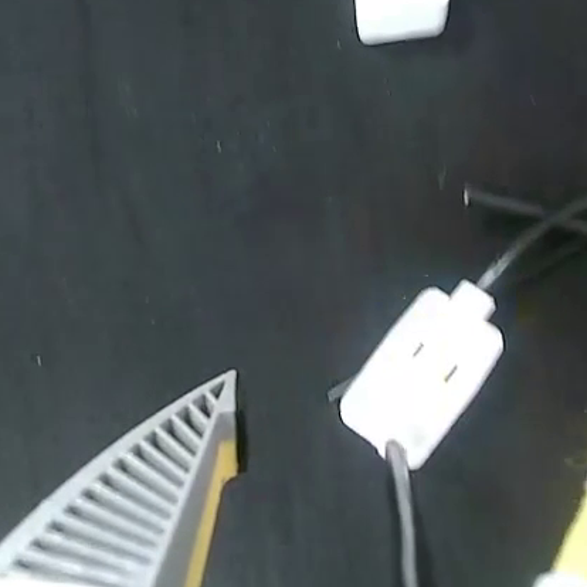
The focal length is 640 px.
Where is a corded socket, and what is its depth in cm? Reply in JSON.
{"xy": [441, 356], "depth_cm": 19.6}
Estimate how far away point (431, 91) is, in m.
0.220
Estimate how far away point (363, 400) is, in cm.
20.3
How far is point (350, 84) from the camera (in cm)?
22.4
